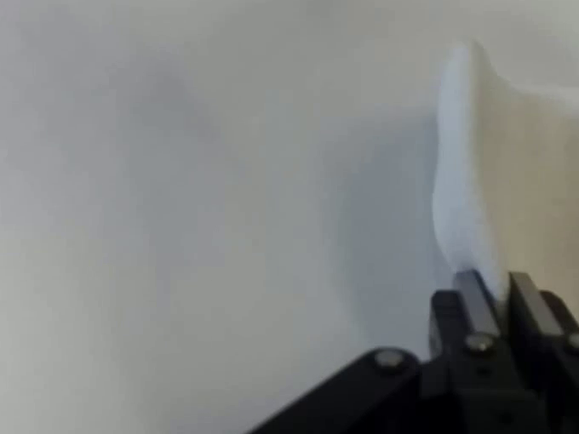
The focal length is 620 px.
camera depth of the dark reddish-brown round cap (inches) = dark reddish-brown round cap not found
towel in view = yes
the point at (108, 289) distance to camera (inches) = 8.0
